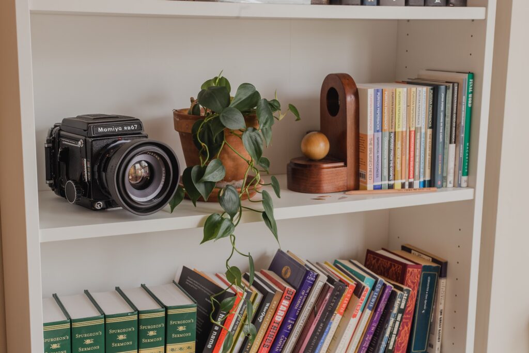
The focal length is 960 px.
In the real world, the longest dimension of the white shelf board at (191, 216) is about 0.70 m.
From the viewpoint of this photo, the wooden bookend is 1.73 m away.
The true width of the camera lens is 0.12 m.
In the real world, the longest dimension of the wooden bookend is about 0.22 m.
The terracotta plant pot measures 0.17 m across.
